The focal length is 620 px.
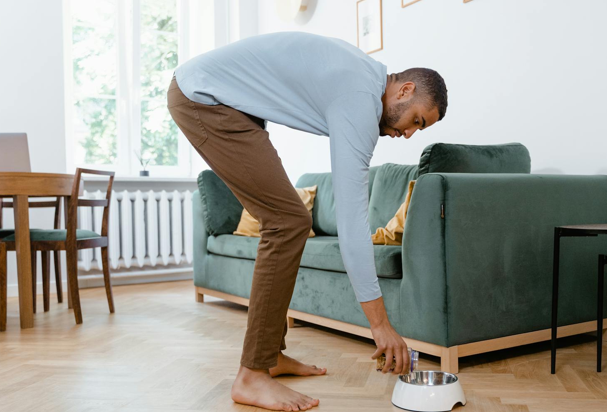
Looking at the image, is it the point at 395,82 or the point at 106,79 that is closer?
the point at 395,82

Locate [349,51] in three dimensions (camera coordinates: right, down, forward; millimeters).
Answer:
(119, -395, 1581)

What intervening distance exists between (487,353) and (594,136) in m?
1.02

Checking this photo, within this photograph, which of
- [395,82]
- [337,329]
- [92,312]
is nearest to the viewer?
[395,82]

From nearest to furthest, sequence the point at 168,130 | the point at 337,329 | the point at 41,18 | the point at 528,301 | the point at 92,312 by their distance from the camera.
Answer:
the point at 528,301, the point at 337,329, the point at 92,312, the point at 41,18, the point at 168,130

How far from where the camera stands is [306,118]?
1631 millimetres

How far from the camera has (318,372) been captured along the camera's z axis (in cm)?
202

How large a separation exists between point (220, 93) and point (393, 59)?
2.18 meters

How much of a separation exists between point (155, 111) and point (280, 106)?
141 inches

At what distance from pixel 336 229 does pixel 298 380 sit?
1.58 metres

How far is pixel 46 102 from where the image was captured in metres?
4.31

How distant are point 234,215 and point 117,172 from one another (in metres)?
1.67

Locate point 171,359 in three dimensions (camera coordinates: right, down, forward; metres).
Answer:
(-0.49, 0.57, 2.31)

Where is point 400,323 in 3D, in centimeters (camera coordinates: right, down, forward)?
(34, 41, 216)

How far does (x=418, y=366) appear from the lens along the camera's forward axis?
2143mm

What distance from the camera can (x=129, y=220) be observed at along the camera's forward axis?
4523 millimetres

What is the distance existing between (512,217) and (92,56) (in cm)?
375

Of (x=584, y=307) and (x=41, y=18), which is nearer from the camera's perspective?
(x=584, y=307)

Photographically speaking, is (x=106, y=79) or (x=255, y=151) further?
(x=106, y=79)

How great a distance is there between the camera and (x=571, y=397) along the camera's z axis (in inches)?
67.5

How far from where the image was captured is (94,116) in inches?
190

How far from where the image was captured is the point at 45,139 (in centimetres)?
430

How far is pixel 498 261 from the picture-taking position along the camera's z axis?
2.10 meters
